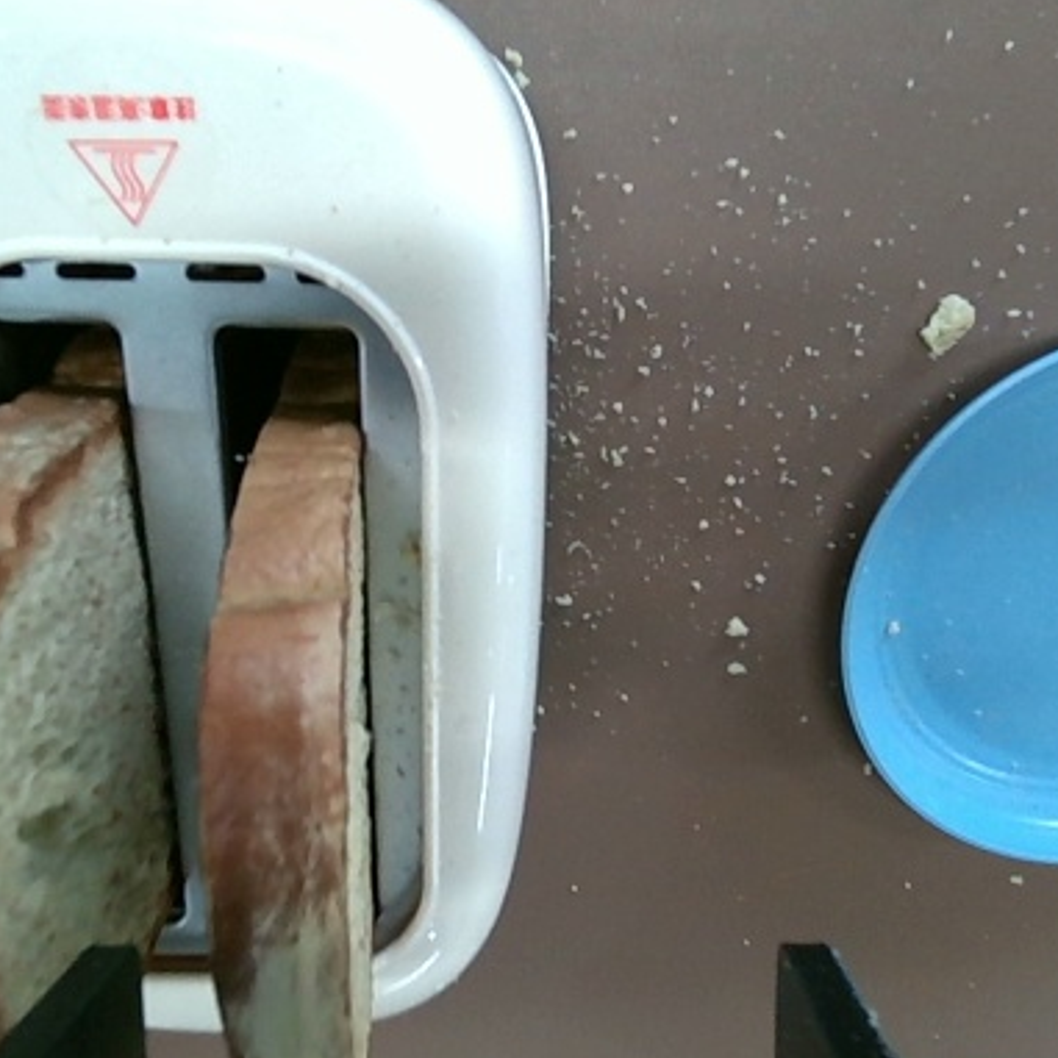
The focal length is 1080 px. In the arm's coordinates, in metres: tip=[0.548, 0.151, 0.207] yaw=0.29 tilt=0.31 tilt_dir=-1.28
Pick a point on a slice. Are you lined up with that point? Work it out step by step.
Slice: pixel (284, 709)
Going straight down, the gripper lands at: (478, 768)
Gap right in the image ≈ -0.020 m
Gap up in the image ≈ 0.052 m
Image right, in the arm's axes = (cos(yaw), sin(yaw)) = (cos(0.29), sin(0.29)) = (0.958, 0.286)
Image up, in the arm's axes = (-sin(yaw), cos(yaw)) = (-0.286, 0.958)
Move = gap right * image right + gap up * image up = -0.020 * (0.958, 0.286) + 0.052 * (-0.286, 0.958) = (-0.034, 0.044) m
New position = tip + move = (0.548, 0.151) + (-0.034, 0.044) = (0.514, 0.195) m
Length of the move = sqrt((-0.034)^2 + 0.044^2) = 0.056 m
Lined up (within 0.02 m)? 0.056 >= 0.02, so no
